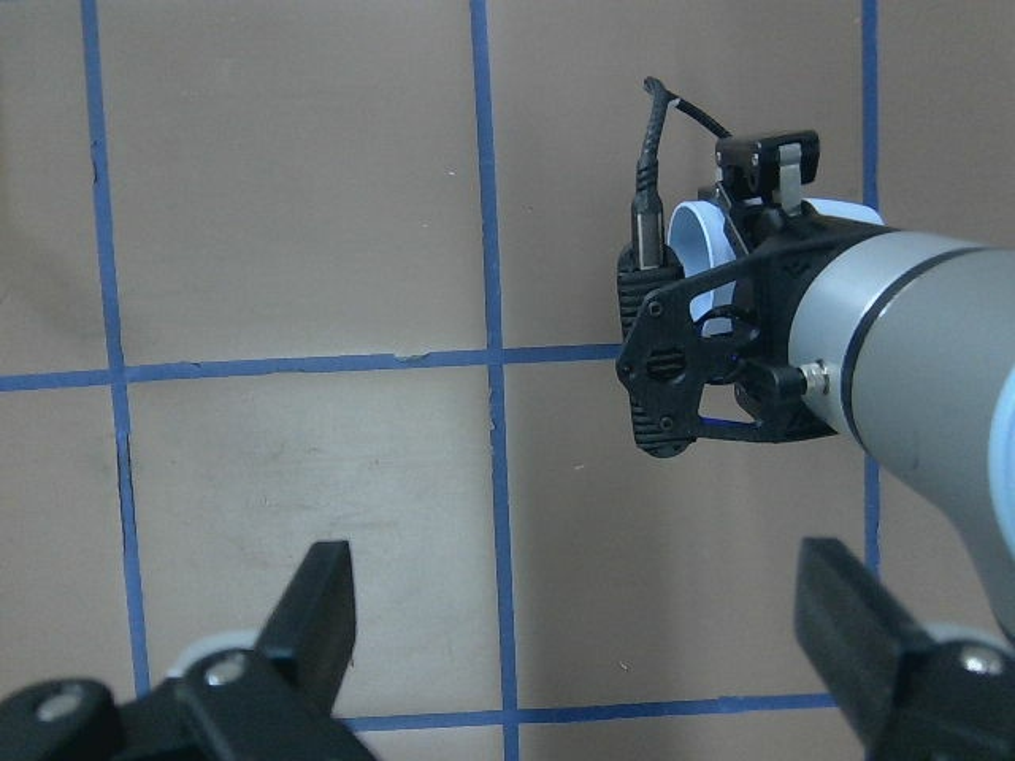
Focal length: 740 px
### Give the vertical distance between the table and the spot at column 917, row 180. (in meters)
0.00 meters

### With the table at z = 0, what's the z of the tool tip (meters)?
0.31 meters

